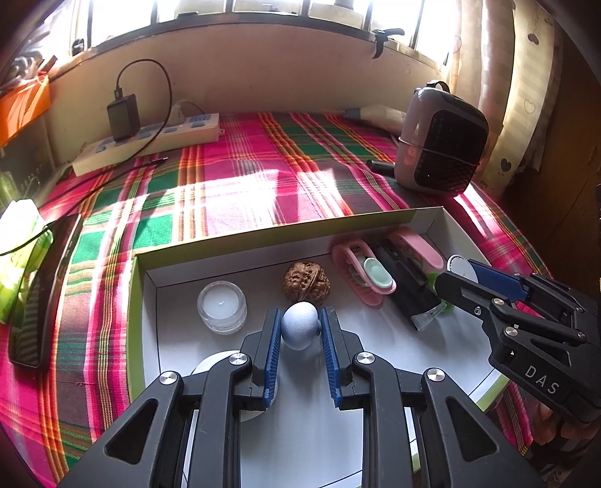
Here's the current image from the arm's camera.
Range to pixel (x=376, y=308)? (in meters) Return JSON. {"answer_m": 0.146}
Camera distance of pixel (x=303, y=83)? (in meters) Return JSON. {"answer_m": 0.364}
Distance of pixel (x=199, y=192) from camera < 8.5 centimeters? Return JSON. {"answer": false}
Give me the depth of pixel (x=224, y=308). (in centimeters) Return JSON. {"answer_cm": 11.5}
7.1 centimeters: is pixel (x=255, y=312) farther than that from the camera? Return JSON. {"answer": true}
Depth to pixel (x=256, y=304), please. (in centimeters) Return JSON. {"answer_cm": 13.8}
